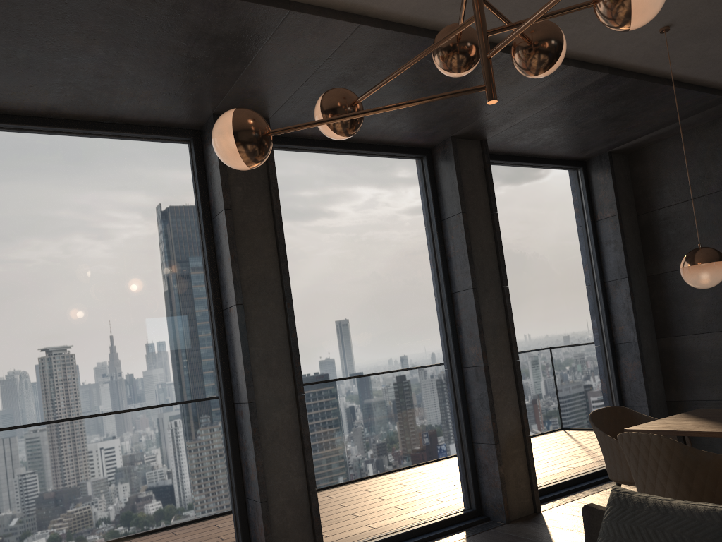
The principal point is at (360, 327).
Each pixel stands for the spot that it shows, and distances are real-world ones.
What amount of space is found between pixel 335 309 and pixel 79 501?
6.70ft

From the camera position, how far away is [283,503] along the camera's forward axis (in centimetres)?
384

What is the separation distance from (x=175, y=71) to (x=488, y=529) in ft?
12.1

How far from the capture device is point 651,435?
2993 millimetres

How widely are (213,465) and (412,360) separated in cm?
170

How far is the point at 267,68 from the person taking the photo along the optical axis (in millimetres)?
3387

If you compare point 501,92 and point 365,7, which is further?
point 501,92

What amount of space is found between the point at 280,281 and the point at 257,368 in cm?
58

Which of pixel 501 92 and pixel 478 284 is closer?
pixel 501 92

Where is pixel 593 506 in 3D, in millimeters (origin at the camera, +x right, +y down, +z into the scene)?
(899, 689, 2409)

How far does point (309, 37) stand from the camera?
3132 millimetres

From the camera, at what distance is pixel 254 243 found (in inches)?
155

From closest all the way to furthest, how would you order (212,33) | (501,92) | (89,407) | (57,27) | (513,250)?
(57,27) → (212,33) → (89,407) → (501,92) → (513,250)

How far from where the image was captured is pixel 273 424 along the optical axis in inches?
152

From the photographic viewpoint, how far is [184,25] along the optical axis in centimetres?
288

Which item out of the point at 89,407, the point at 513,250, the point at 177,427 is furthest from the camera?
the point at 513,250

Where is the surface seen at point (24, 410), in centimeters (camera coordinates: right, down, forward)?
(-185, 45, 342)

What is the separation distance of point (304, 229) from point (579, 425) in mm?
3115

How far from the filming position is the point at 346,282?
457 centimetres

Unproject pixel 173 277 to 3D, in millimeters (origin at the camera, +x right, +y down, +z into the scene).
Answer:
(-1182, -317, 3918)

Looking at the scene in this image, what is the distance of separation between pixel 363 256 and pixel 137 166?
168 centimetres

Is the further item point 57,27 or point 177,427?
point 177,427

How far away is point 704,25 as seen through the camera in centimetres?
367
